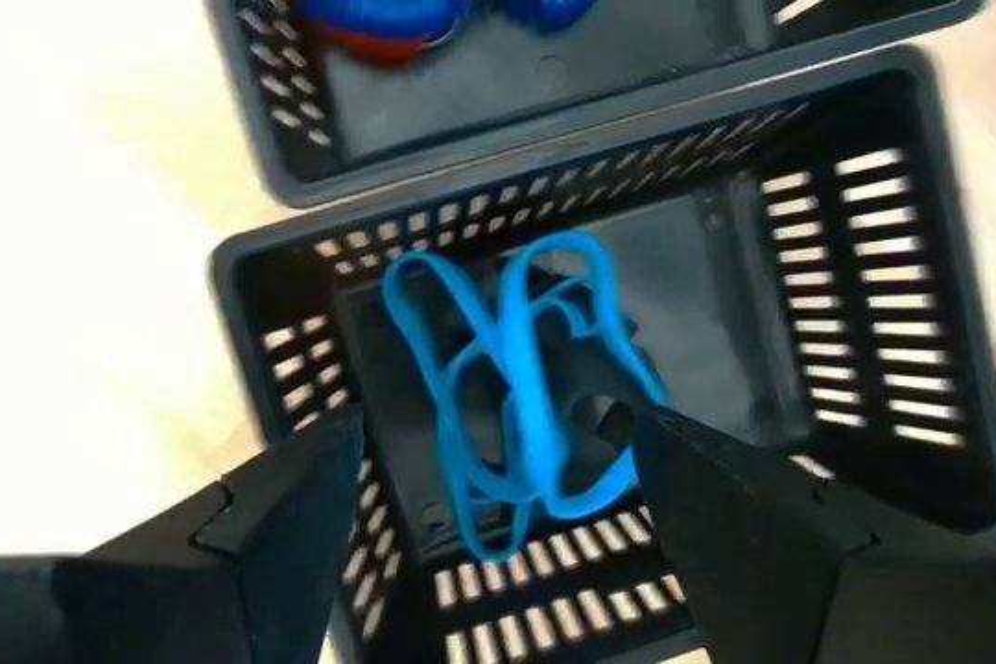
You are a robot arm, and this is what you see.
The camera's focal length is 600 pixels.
For the fingertips to be even with the black basket at 770,192, the arm must advance 7.7 cm.
To center the black basket at 770,192 on the tool axis, the gripper moves 8.0 cm to the right and 3.2 cm up.
